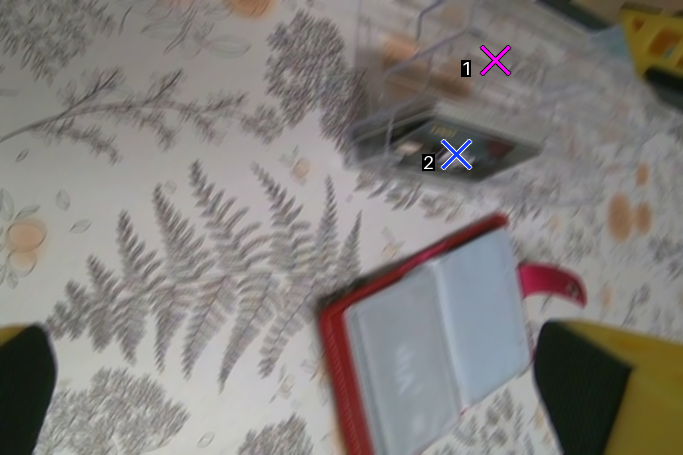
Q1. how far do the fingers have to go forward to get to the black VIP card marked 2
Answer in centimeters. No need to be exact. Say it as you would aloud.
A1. Sixteen centimetres

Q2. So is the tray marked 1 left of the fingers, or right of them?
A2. Right

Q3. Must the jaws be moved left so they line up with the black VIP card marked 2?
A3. No

